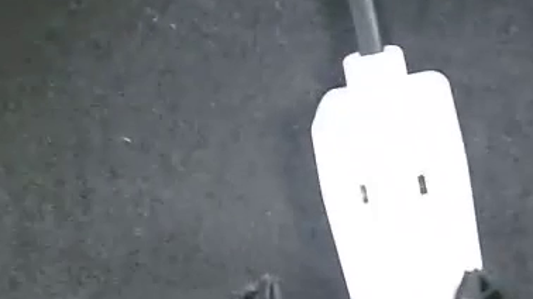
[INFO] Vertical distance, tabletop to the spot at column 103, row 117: 0 inches
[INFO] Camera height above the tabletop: 5 inches
